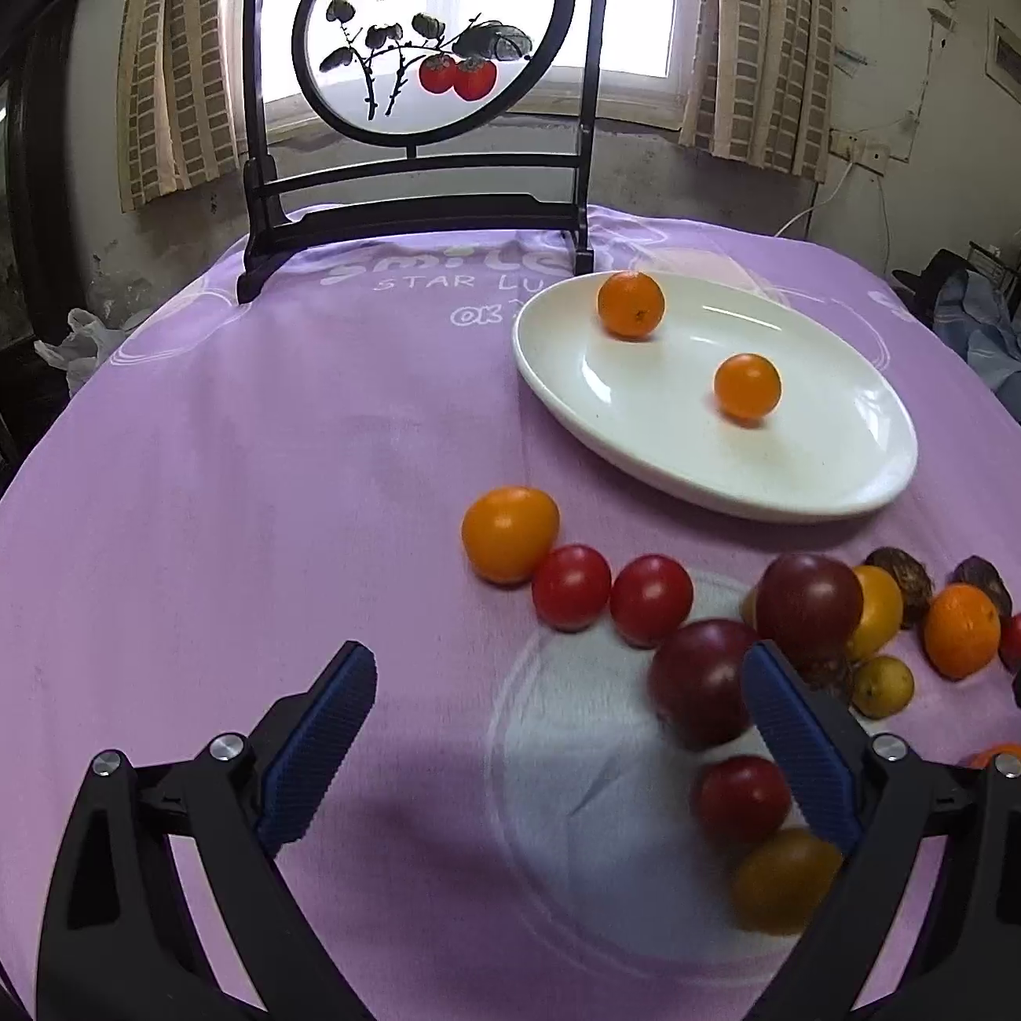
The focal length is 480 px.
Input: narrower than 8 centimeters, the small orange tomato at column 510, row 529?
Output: yes
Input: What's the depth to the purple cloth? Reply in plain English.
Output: 21 centimeters or so.
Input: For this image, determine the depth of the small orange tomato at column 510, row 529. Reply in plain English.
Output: Somewhere near 17 centimeters.
